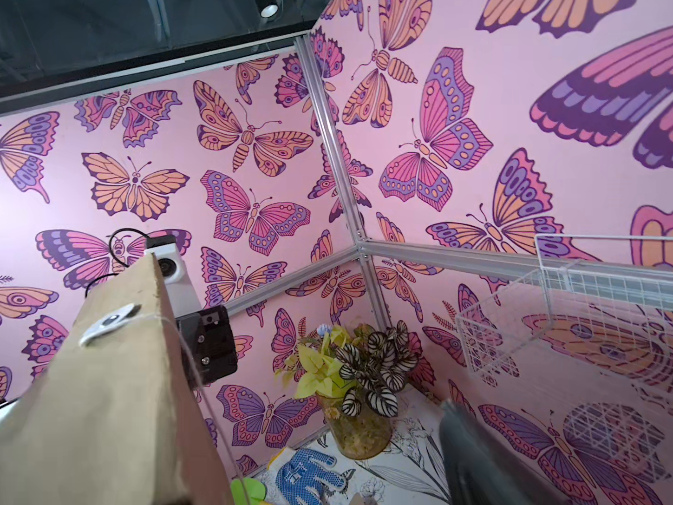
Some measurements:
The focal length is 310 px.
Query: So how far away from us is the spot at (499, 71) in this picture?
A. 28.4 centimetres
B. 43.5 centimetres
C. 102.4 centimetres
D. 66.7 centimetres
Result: B. 43.5 centimetres
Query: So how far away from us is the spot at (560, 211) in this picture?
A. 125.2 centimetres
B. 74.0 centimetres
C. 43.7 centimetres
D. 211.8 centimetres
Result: C. 43.7 centimetres
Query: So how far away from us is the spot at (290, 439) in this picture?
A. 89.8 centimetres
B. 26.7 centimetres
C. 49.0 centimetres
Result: A. 89.8 centimetres
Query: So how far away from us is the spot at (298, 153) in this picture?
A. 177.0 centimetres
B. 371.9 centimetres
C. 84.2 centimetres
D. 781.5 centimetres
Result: C. 84.2 centimetres
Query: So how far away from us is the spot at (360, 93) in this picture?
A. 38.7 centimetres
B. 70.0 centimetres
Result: B. 70.0 centimetres
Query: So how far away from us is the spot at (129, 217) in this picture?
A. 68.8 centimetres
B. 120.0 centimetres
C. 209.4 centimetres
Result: A. 68.8 centimetres
